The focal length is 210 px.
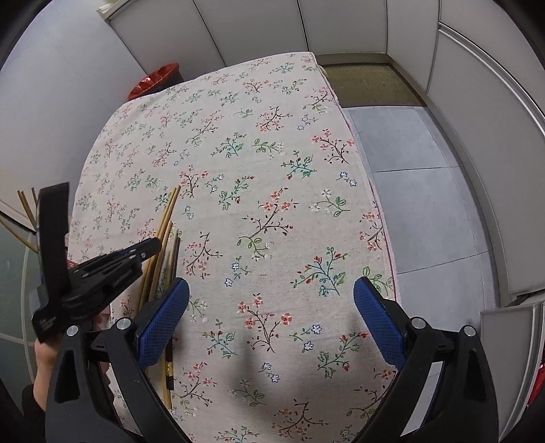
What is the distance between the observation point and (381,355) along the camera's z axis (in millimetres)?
139

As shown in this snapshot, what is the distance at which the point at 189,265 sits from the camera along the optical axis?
22.7 centimetres

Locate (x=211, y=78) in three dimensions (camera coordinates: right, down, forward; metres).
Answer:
(-0.139, -0.331, 0.384)

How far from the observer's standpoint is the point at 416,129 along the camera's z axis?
22.09 inches

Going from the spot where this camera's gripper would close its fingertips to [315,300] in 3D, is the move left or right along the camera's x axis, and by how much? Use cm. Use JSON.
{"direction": "right", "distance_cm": 3.8}

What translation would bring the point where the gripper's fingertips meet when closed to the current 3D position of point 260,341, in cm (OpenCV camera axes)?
(-1.2, 7.6, 4.6)

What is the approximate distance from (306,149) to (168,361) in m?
0.308

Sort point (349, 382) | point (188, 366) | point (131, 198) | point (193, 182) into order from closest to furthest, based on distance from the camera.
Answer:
point (349, 382), point (188, 366), point (193, 182), point (131, 198)

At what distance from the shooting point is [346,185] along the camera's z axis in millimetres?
212

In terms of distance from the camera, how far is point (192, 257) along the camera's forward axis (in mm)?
230

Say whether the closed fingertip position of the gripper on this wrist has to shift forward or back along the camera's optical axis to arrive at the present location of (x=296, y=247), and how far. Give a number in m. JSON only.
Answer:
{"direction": "forward", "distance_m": 0.073}

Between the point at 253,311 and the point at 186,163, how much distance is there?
23.3 cm

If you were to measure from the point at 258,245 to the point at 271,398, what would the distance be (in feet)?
0.521

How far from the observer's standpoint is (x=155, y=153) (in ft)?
1.082

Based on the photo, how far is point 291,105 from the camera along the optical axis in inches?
11.11

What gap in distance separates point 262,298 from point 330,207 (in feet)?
0.367

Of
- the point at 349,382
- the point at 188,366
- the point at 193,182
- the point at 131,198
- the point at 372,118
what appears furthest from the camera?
the point at 372,118

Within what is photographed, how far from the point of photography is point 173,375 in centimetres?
17.8

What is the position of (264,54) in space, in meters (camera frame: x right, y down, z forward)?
(-0.035, -0.768, 0.731)

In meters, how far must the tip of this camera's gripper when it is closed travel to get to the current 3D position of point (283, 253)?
0.075

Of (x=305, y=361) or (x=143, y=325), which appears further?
(x=305, y=361)

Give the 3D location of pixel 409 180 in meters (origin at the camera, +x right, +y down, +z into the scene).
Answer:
(0.398, -0.122, 0.510)

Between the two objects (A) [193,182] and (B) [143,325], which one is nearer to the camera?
(B) [143,325]

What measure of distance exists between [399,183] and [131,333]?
0.637m

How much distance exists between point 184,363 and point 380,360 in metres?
0.202

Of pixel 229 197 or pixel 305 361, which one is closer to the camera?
pixel 305 361

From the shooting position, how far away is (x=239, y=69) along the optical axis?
0.371 meters
